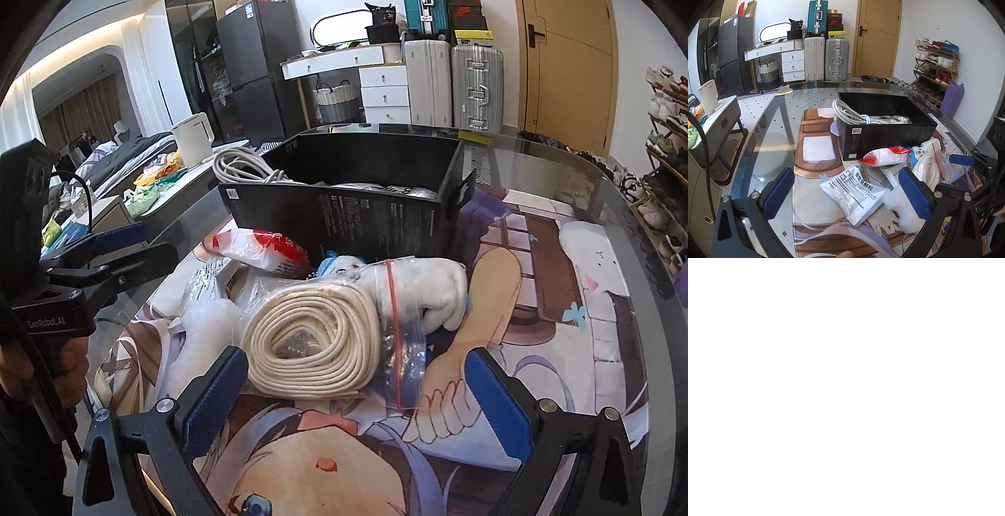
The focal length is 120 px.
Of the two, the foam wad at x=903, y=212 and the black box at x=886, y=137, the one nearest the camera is the foam wad.
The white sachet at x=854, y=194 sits 15 cm from the camera.
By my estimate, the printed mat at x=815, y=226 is 12 cm from the camera.
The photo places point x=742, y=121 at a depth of 99 cm.
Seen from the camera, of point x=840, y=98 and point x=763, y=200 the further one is point x=840, y=98.
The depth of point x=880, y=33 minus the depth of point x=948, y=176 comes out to 166 cm.
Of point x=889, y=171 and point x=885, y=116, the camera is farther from point x=885, y=116.
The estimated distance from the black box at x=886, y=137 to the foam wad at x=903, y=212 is 11 cm.
